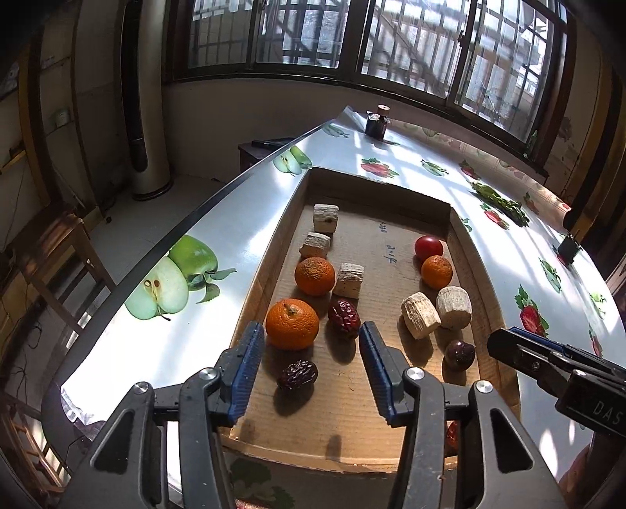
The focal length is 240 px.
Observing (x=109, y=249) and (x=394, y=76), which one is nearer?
(x=394, y=76)

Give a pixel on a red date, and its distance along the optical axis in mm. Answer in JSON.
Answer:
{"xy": [344, 319], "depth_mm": 167}

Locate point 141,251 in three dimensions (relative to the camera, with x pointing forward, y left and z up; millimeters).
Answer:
(1150, 991, 72)

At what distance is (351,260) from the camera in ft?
0.75

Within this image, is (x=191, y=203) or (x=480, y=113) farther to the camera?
(x=191, y=203)

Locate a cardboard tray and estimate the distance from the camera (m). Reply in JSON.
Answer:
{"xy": [346, 411], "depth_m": 0.134}

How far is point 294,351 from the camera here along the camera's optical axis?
0.16 meters

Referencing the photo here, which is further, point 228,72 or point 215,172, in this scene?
point 215,172

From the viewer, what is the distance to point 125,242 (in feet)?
3.86

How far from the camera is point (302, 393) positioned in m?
0.14

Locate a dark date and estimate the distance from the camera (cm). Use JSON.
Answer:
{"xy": [297, 375], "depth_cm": 13.5}

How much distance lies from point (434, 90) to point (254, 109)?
108.3 cm

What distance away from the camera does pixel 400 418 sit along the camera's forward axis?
0.06 m

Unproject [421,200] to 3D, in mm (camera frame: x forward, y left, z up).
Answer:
(286, -144, 84)

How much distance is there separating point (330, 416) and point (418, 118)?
1355mm

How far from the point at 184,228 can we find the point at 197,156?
5.574ft

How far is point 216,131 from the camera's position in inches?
54.22

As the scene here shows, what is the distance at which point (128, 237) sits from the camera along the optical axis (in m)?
1.21

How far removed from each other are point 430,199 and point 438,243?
8.6cm

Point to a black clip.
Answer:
(567, 247)

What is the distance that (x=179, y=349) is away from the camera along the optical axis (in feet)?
0.47
